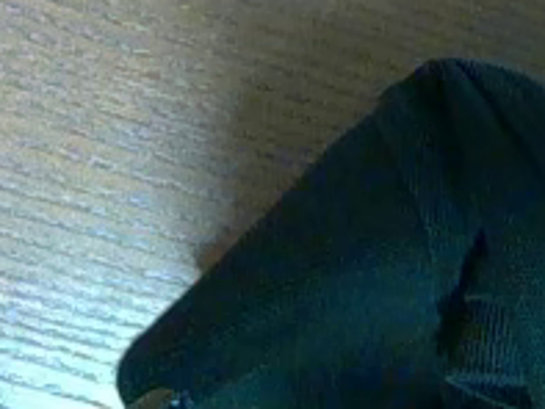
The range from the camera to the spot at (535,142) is 189 mm.
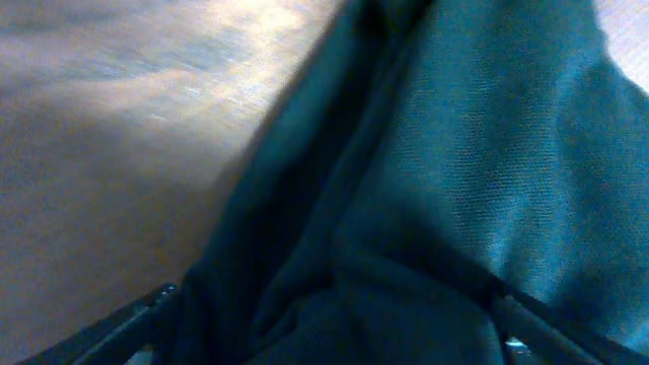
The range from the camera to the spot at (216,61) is 109 mm.
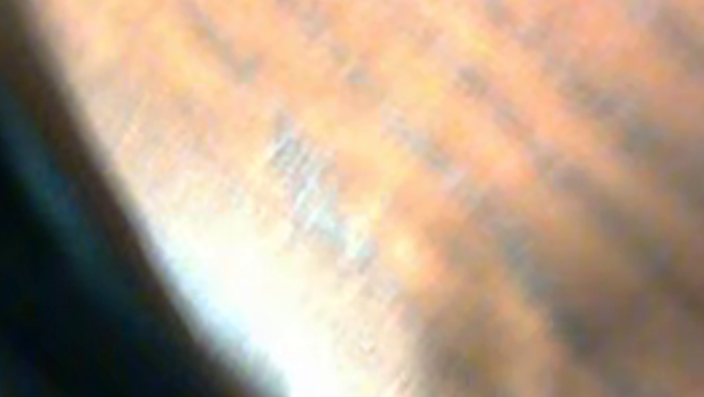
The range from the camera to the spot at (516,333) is 154 mm.
